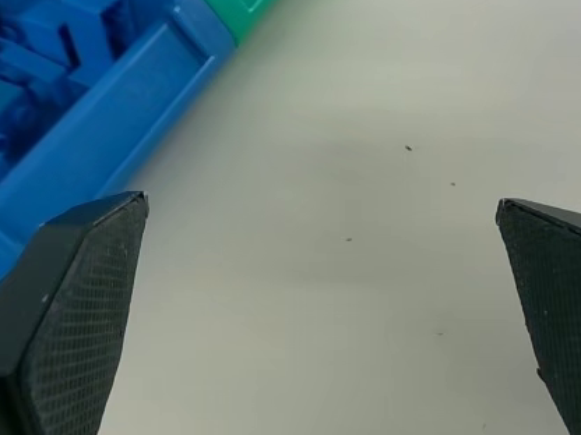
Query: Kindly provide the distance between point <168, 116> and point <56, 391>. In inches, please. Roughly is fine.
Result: ~5 inches.
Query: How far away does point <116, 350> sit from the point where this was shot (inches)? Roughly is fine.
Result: ~3 inches.
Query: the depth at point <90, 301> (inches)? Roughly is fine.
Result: ~3 inches.
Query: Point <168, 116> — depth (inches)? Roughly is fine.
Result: ~7 inches.
